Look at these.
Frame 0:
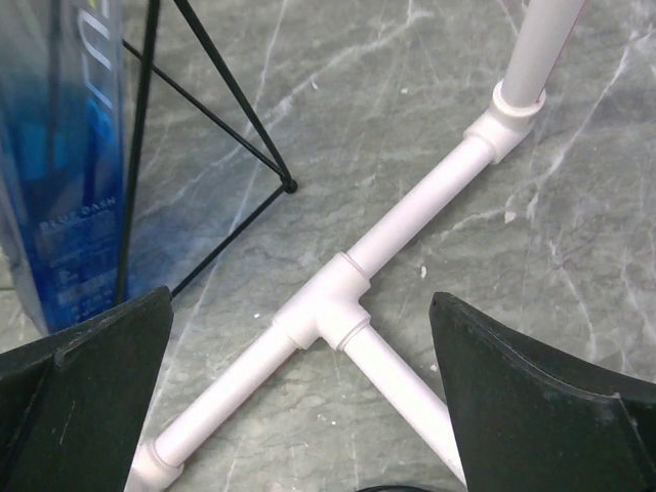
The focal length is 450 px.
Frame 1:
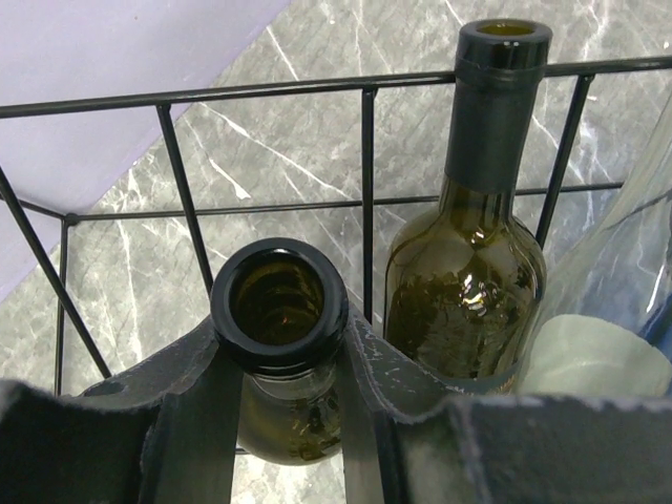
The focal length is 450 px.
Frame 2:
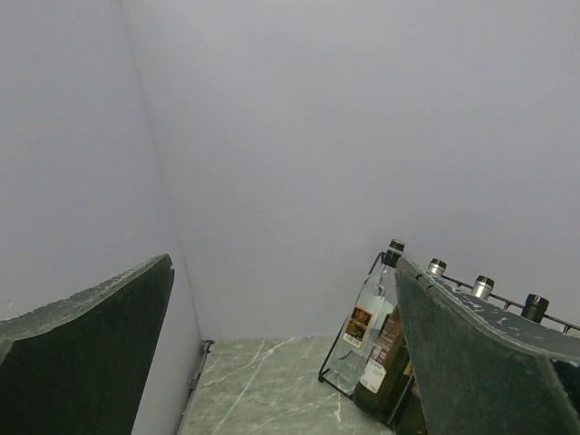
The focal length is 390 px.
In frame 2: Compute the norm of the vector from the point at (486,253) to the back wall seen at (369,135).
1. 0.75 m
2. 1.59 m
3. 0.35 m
3
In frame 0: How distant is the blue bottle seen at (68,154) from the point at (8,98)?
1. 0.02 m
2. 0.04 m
2
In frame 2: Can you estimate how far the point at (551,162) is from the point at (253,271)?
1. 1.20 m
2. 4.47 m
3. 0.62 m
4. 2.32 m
3
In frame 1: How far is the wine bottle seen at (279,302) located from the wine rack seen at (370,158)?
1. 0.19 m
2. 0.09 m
2
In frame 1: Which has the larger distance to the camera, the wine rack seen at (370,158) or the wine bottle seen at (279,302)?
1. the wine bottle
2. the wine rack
2
